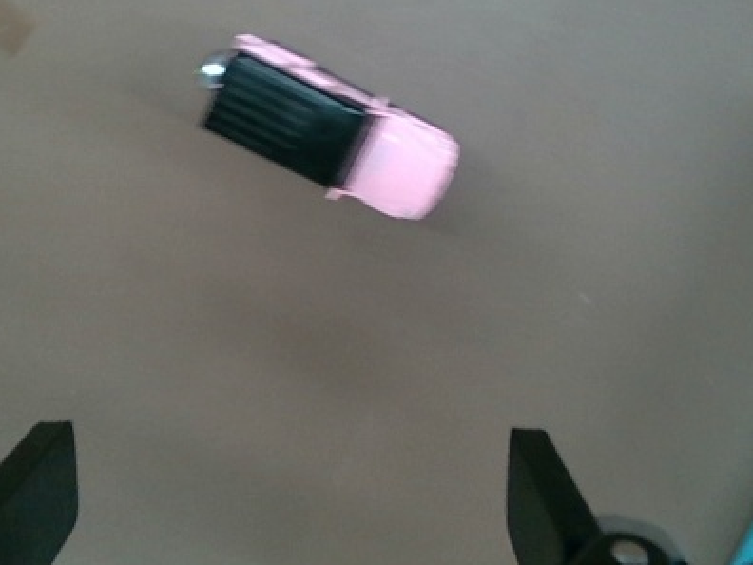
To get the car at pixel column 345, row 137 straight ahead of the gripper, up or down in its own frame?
up
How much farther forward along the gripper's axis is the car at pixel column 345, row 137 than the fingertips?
~7.3in
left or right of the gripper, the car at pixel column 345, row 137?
right
